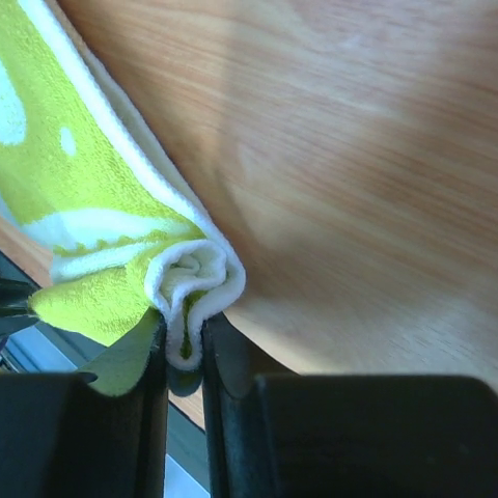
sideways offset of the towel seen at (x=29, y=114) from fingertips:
left: 5.3 cm
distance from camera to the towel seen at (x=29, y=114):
13.5 cm
